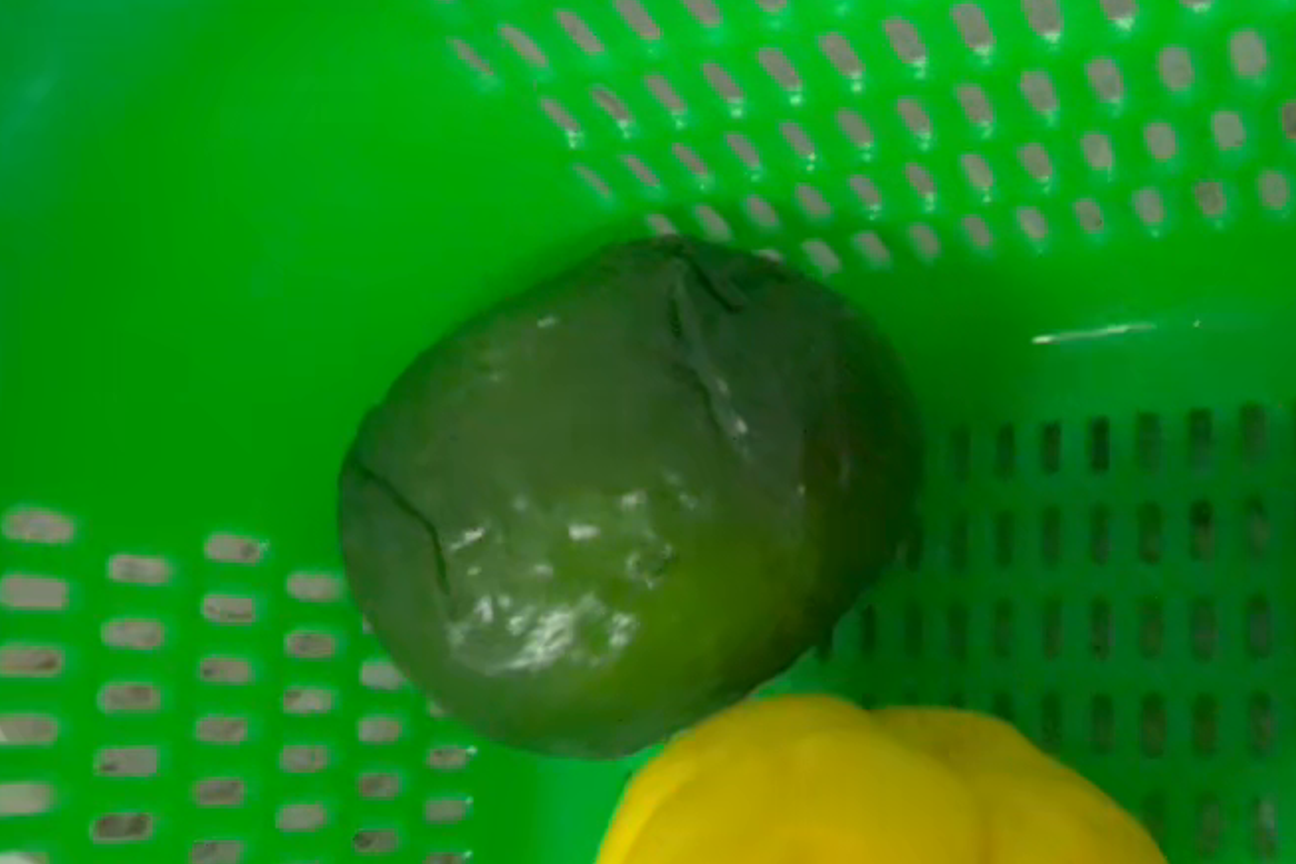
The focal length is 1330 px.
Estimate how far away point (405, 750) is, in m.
0.188
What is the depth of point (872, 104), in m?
0.145
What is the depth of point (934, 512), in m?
0.185
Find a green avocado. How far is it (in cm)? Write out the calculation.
Location: (631, 472)
Opposite edges: (383, 639), (885, 347)
Apparent span = sqrt((885 - 383)^2 + (639 - 347)^2) = 581 px
Physical span: about 6.9 cm
Distance = focal length * physical span / apparent span = 1330 * 6.9 / 581 = 15.8 cm
